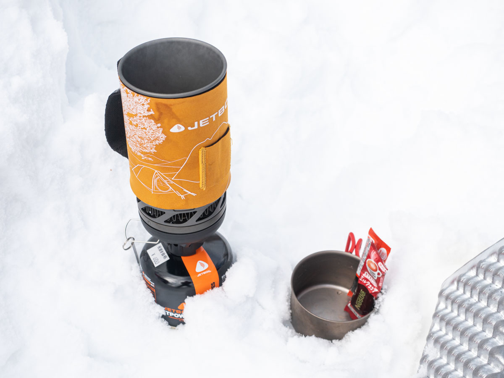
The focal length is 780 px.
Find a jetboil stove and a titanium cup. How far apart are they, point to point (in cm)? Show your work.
Jetboil stove: pixel (175, 163), depth ≈ 74.0 cm
Titanium cup: pixel (323, 295), depth ≈ 91.7 cm
Difference in the image plane ≈ 21.5 cm
Depth difference = 91.7 − 74.0 = 17.7 cm
Straight-line distance = √(difference in the image plane² + depth difference²) = √(21.5² + 17.7²) = 27.8 cm
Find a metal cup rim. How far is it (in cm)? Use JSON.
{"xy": [173, 95], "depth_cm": 70.3}
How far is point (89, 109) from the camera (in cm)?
91.0
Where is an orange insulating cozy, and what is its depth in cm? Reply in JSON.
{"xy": [178, 148], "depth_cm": 73.1}
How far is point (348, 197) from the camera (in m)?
1.00
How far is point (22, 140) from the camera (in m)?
0.86
